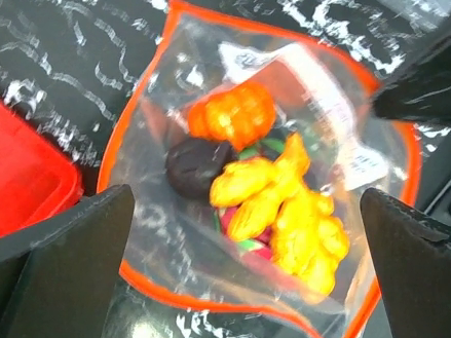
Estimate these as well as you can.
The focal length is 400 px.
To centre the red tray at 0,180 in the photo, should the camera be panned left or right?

Left

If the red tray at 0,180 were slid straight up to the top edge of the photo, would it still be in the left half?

Yes

